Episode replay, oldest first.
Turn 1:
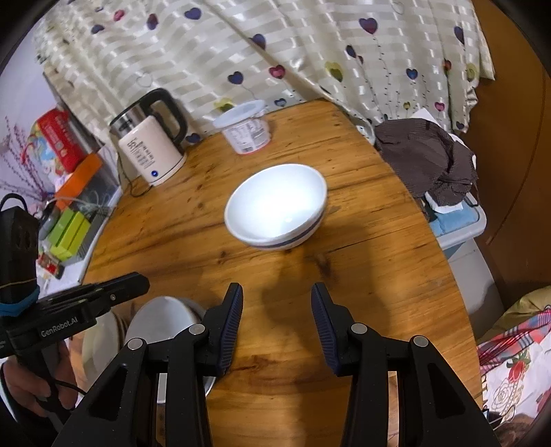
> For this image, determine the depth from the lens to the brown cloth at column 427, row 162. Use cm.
46.2 cm.
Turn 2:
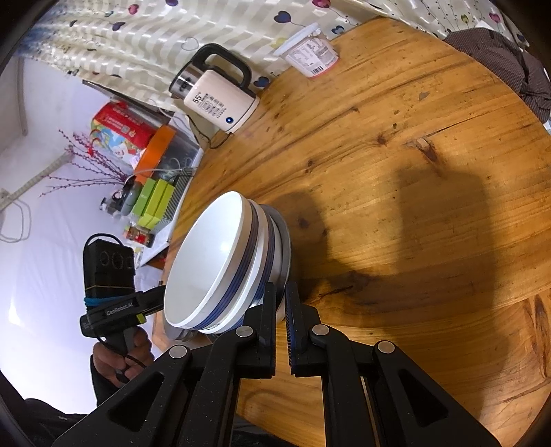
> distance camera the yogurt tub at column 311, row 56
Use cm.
28.3 cm.
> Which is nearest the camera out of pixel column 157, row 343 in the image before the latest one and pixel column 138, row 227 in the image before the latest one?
Pixel column 157, row 343 in the image before the latest one.
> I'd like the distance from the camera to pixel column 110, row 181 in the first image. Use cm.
70.0 cm.
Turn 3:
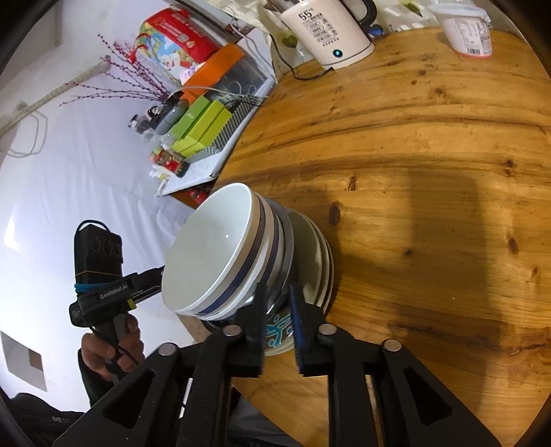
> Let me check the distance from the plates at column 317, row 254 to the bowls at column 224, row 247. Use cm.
8.0 cm.
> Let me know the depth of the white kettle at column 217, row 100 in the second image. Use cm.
45.8 cm.
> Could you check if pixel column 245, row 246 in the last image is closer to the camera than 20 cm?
Yes.
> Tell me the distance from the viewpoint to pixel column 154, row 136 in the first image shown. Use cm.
44.4 cm.
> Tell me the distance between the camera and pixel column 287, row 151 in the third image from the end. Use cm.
38.4 cm.
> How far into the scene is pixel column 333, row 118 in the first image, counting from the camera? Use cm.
41.9 cm.
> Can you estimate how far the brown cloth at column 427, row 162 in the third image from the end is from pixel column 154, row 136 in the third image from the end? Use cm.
75.0 cm.
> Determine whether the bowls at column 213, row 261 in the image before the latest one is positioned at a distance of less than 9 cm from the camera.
No.
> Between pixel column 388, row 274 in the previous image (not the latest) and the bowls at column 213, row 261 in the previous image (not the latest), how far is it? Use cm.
14.5 cm.
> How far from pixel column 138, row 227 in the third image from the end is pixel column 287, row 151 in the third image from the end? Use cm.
37.9 cm.
